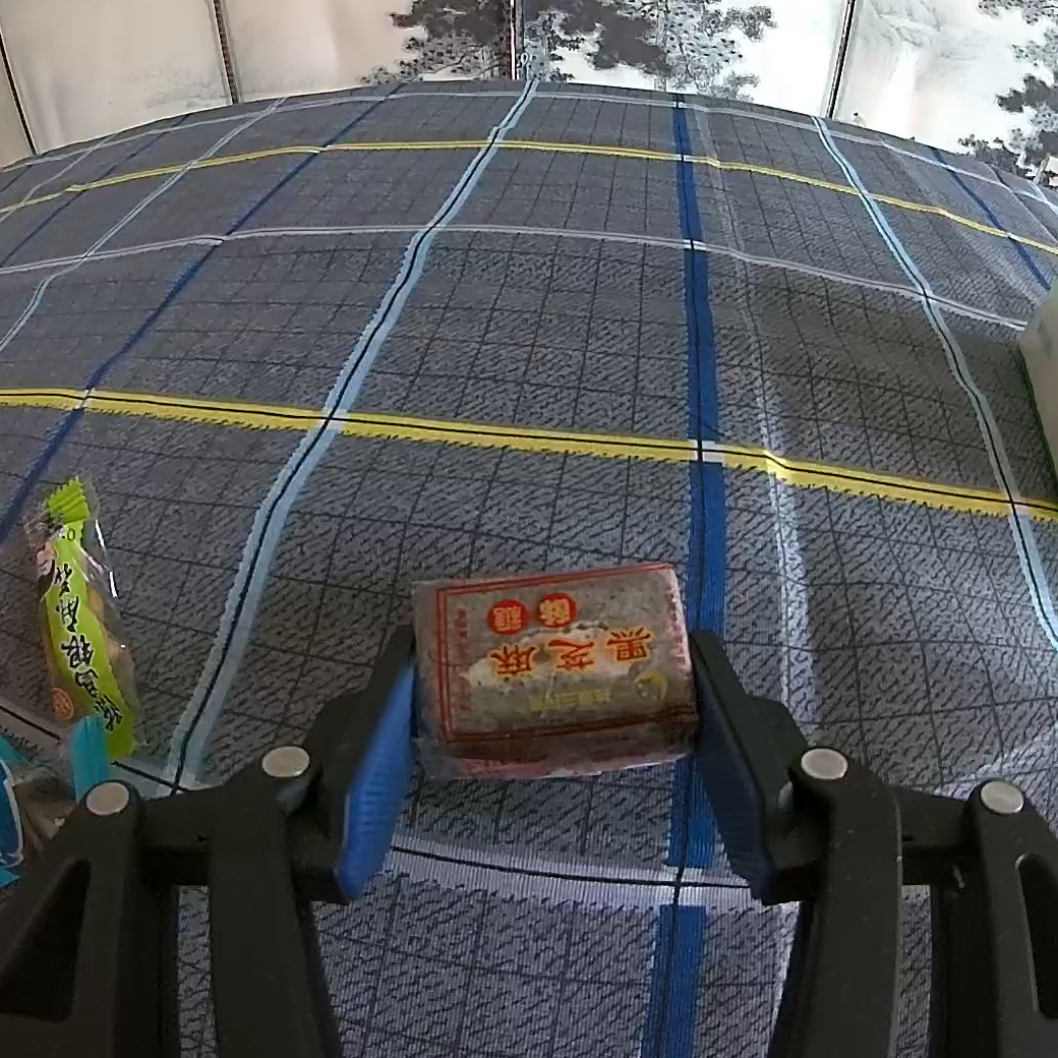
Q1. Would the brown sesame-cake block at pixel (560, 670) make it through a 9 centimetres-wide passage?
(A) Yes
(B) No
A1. A

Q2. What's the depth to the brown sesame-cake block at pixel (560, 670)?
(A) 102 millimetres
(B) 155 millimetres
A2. A

